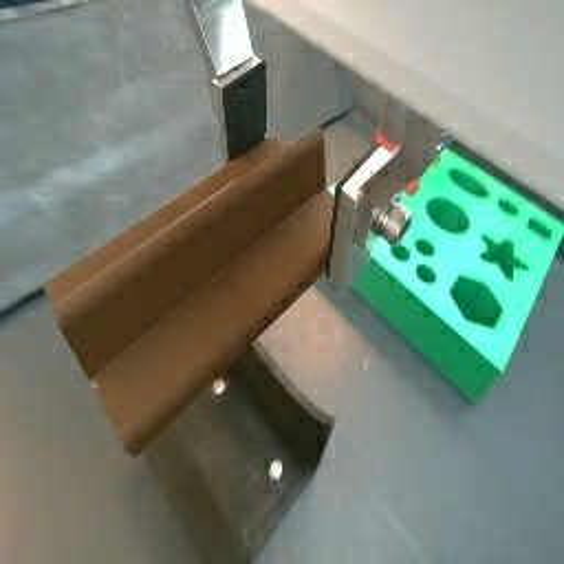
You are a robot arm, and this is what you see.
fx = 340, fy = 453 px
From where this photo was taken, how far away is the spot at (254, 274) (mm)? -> ~136mm
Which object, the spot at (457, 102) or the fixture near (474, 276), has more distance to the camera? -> the fixture near (474, 276)
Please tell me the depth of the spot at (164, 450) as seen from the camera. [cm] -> ~26.7cm
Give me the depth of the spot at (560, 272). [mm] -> ~459mm
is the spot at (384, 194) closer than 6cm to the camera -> no
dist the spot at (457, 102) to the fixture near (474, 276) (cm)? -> ~35.1cm
